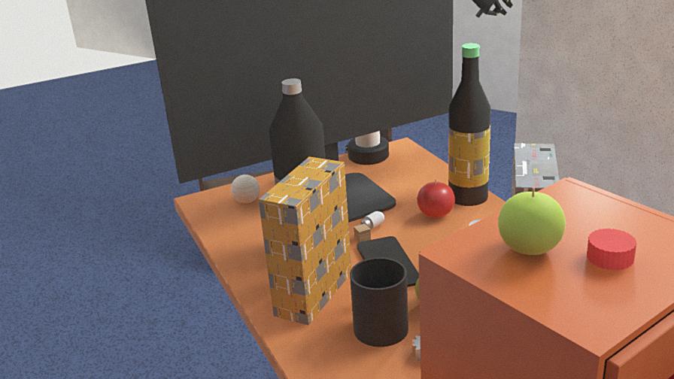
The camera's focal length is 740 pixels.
Which one is more in the foreground, the plug at column 373, row 219 or the spot at pixel column 464, row 300?
A. the spot at pixel column 464, row 300
B. the plug at column 373, row 219
Answer:
A
How much further from the lens than the cap at column 611, row 249 is the mug at column 379, row 305?
A. 1.23 m
B. 0.59 m
C. 0.28 m
D. 2.59 m
Answer:
C
Measured from the camera, is the spot at pixel column 326, row 215 farther than the spot at pixel column 315, row 60?
A. Yes
B. No
Answer:
B
Give me the range from the camera to the spot at pixel column 335, row 286.
A. 0.69 m
B. 1.18 m
Answer:
B
What's the length of the vector from the mug at column 379, row 305 to the spot at pixel column 326, row 215?
A. 0.17 m
B. 0.11 m
C. 0.24 m
Answer:
A
For this image, determine the depth of the bottle at column 469, row 134.
A. 0.46 m
B. 1.33 m
C. 0.79 m
Answer:
B
is the spot at pixel column 607, row 87 nearer to camera compared to the spot at pixel column 194, row 176
A. No
B. Yes
Answer:
A
How distant is the spot at pixel column 194, row 176 from the bottle at column 469, row 134?
A. 0.50 m
B. 1.09 m
Answer:
A
